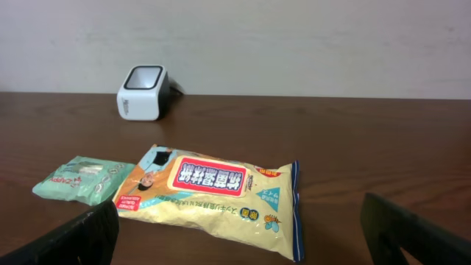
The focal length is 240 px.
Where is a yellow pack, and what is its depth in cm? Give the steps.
Pixel: (187, 188)
Edges: (133, 169), (297, 211)
Span in pixels = sqrt((297 - 133)^2 + (211 - 169)^2) = 169 px
Actual span ≈ 19.9 cm
Distance = focal length * actual span / span in pixels = 240 * 19.9 / 169 = 28.3 cm
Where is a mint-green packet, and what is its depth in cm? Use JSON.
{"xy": [85, 180], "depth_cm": 30.4}
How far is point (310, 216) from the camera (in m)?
0.28
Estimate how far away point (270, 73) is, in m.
0.56
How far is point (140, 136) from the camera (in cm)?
45.2
